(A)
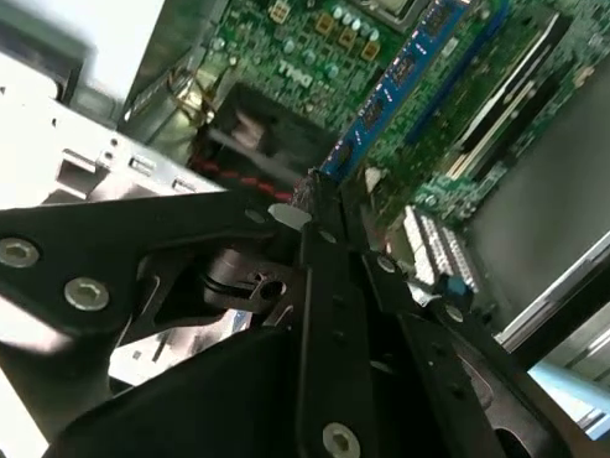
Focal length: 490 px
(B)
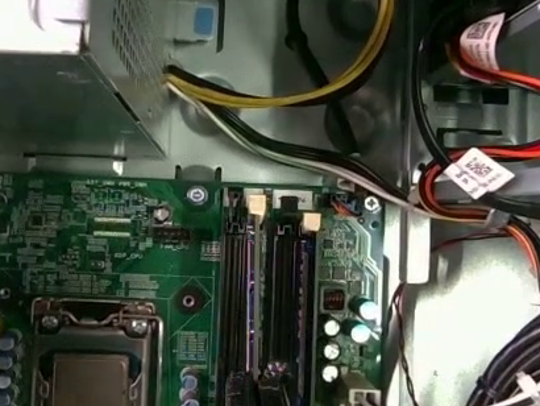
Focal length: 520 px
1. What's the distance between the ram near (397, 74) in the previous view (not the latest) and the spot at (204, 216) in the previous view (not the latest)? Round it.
10 cm
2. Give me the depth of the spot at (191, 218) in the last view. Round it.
21 cm
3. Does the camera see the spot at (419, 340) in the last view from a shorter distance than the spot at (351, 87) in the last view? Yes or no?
no
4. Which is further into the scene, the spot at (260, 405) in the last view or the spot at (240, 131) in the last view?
the spot at (240, 131) in the last view
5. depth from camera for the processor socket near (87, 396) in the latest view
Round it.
20 cm
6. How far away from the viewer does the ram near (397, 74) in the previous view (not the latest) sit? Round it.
17 cm
